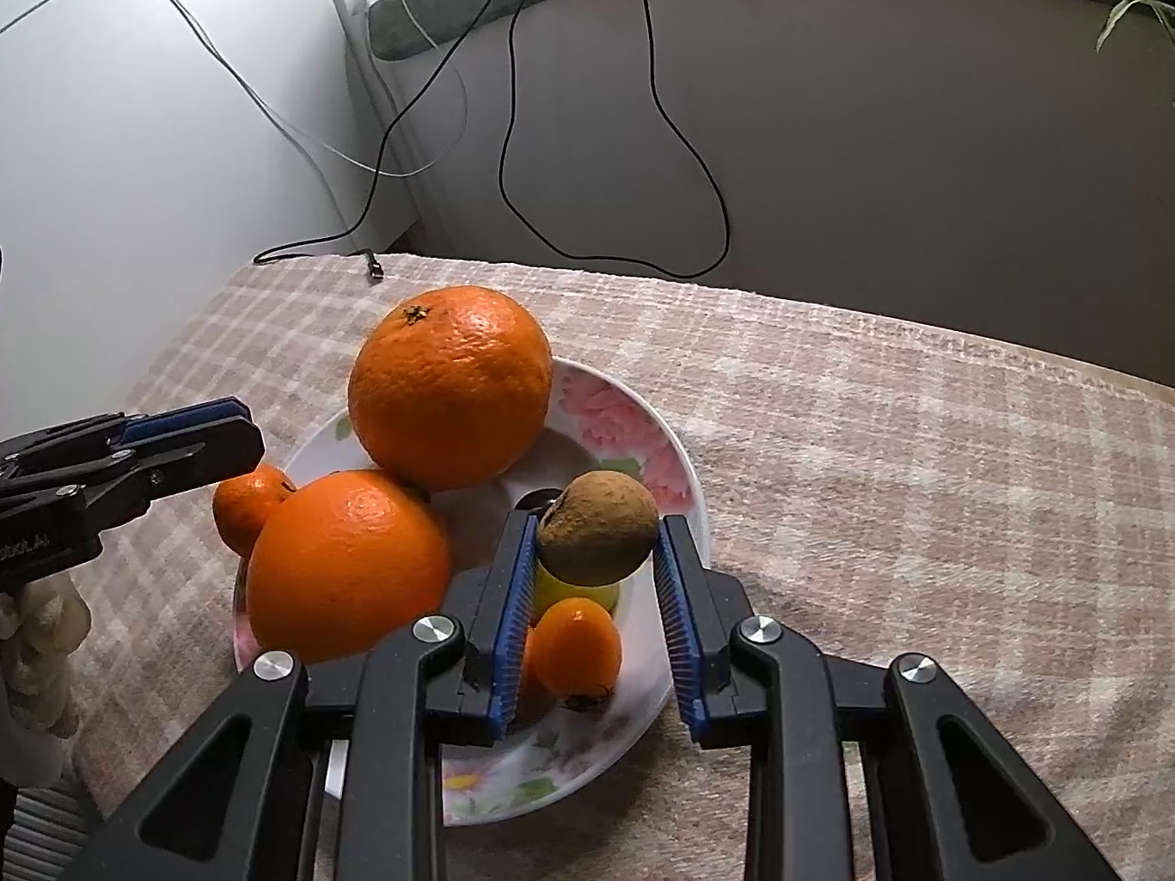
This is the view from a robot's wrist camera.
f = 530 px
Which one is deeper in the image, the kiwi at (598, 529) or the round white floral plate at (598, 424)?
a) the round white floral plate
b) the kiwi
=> a) the round white floral plate
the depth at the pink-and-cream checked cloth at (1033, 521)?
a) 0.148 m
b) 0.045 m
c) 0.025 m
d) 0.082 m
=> a) 0.148 m
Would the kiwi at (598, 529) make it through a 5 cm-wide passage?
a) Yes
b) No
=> a) Yes
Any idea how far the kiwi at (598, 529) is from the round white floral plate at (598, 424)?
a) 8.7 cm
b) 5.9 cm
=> a) 8.7 cm
